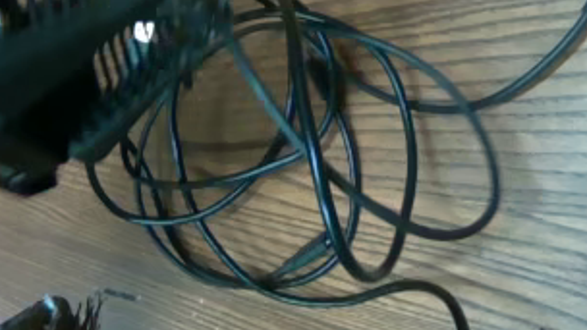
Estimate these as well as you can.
Looking through the camera, the point at (x=294, y=292) is about 34.6 cm away.
For the point at (x=489, y=176) versus the point at (x=205, y=188), closer to the camera is the point at (x=489, y=176).
The point at (x=564, y=12) has a depth from the camera of 25.3 cm.
In this photo, of the point at (x=516, y=147) and the point at (x=346, y=39), the more distant one is the point at (x=346, y=39).
